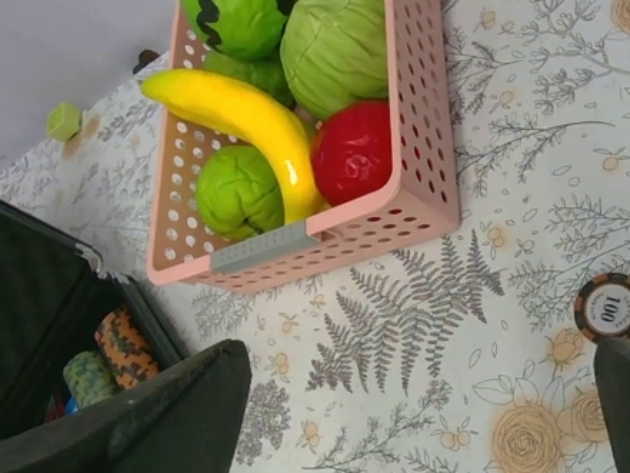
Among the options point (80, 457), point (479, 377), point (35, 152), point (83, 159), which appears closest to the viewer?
point (80, 457)

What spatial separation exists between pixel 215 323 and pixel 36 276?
0.179m

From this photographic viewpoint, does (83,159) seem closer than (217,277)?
No

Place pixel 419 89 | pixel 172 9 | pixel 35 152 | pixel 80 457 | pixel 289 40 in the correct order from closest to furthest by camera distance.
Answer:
pixel 80 457
pixel 419 89
pixel 289 40
pixel 172 9
pixel 35 152

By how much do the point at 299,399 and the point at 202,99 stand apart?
21.2 cm

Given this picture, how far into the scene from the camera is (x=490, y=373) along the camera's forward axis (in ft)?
1.109

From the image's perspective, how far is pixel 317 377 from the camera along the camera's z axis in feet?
1.389

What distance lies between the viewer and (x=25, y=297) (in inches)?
23.21

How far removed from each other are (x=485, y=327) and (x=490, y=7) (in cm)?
22.7

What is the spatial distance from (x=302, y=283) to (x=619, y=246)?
0.756ft

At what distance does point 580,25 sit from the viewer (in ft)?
1.217

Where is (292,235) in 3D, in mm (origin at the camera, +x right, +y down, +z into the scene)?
(-11, 0, 358)

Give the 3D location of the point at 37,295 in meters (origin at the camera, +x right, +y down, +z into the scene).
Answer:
(-0.240, 0.053, 0.591)

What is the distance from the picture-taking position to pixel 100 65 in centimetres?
76.3

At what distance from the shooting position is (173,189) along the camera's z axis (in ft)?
1.556

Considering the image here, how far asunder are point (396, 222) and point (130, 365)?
253 mm

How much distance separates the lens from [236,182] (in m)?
0.445

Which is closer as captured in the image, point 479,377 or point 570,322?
point 570,322

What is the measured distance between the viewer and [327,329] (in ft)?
1.413

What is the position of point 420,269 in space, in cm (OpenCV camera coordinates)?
(6.9, 2.1, 39.4)

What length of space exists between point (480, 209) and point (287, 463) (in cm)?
21.3

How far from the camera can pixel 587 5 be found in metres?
0.373

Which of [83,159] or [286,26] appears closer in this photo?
[286,26]
